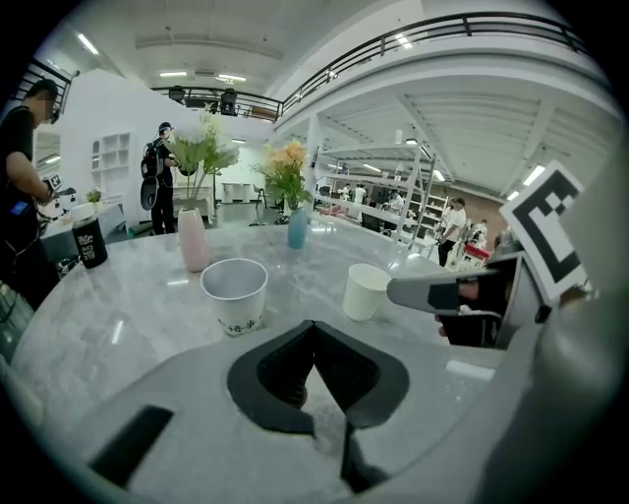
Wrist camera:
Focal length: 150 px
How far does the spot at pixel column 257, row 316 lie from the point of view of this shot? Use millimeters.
It's roughly 153 millimeters from the lens.
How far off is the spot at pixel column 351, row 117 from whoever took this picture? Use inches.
Its depth is about 100.8 inches.
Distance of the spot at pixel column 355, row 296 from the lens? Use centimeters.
It's about 20.6 centimeters away.
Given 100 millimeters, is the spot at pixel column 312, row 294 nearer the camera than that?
Nope.
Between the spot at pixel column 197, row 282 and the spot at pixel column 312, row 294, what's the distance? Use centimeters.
Approximately 22.4 centimeters.
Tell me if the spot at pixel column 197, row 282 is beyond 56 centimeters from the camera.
Nope.
